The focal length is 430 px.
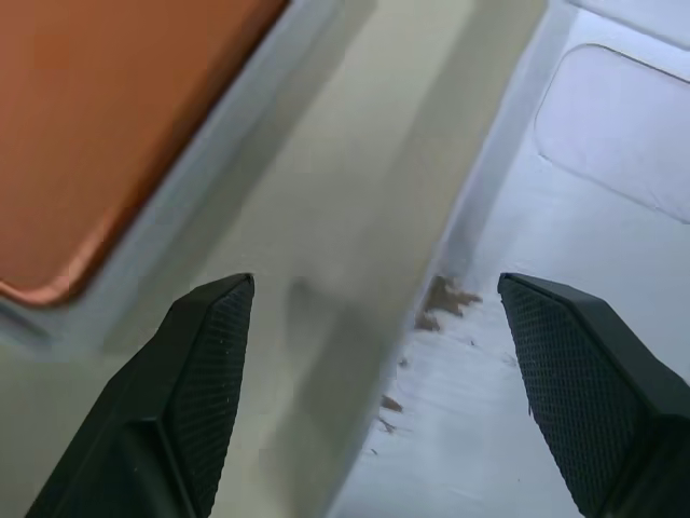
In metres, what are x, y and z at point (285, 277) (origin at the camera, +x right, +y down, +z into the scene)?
(-0.017, 0.006, 0.131)

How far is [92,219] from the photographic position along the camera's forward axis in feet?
0.314

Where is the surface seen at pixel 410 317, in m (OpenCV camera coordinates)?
(0.021, 0.018, 0.128)

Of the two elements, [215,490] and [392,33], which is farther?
[392,33]

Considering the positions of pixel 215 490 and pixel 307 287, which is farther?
pixel 307 287

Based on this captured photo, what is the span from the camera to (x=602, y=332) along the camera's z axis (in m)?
0.069

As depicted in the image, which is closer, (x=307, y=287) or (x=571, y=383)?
(x=571, y=383)

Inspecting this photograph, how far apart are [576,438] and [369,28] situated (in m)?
0.139

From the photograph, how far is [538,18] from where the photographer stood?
0.149m

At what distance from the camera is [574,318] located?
73 mm

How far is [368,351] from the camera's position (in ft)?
0.413

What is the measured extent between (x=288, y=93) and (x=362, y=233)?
0.054 metres

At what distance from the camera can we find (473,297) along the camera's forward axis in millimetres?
128

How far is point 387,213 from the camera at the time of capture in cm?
13.6

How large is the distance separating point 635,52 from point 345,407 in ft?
0.504

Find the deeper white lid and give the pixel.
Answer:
(561, 260)

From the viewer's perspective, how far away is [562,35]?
0.483 ft

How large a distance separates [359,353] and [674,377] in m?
0.078
